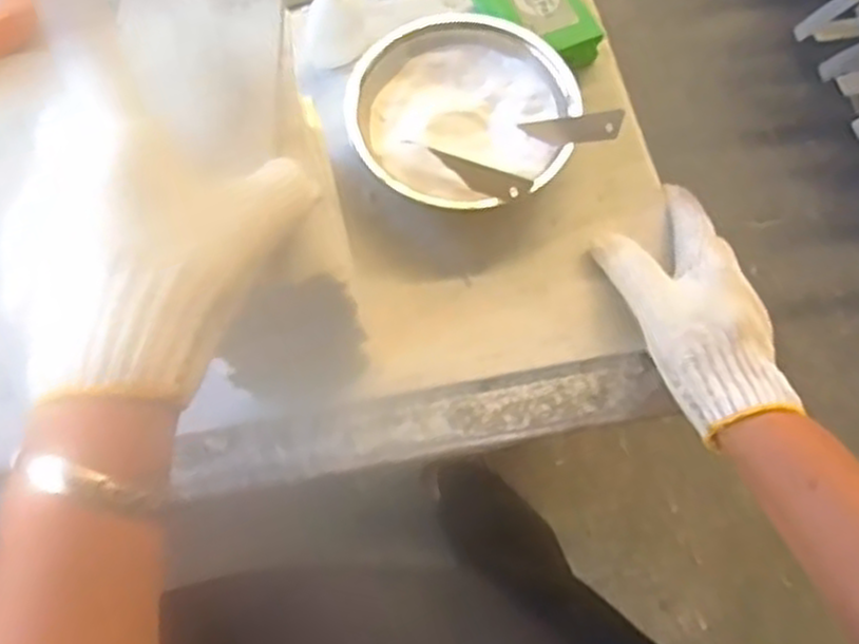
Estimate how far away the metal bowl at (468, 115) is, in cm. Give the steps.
Opposite edges: (342, 109), (583, 109)
Actual span ≈ 16.1 cm
Span in pixels = 583 − 342 = 241 px
Focal length ≈ 840 px
Depth = focal length × actual span ÷ span in pixels = 840 × 16.1 ÷ 241 = 56.1 cm
